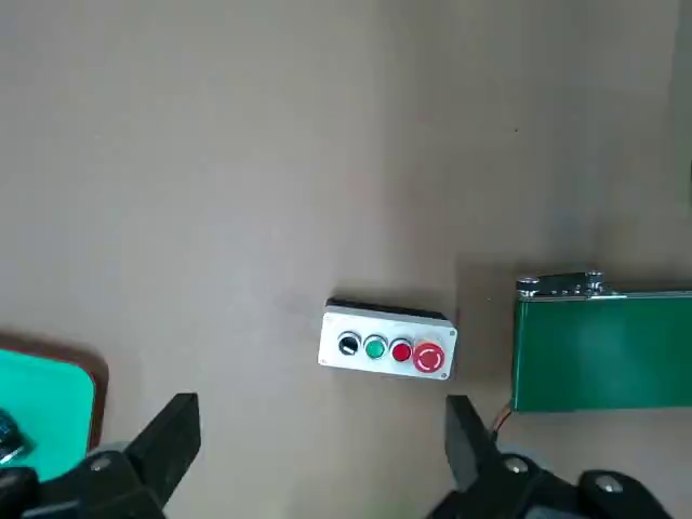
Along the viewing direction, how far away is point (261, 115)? It's 54 centimeters away.
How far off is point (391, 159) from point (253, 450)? Estimated: 47 centimeters.
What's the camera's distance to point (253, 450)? The camera is 63 centimeters from point (253, 450).
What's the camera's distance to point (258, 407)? About 62 centimeters from the camera.
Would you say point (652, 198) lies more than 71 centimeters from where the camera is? no
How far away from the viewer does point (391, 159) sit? Around 55 centimeters.
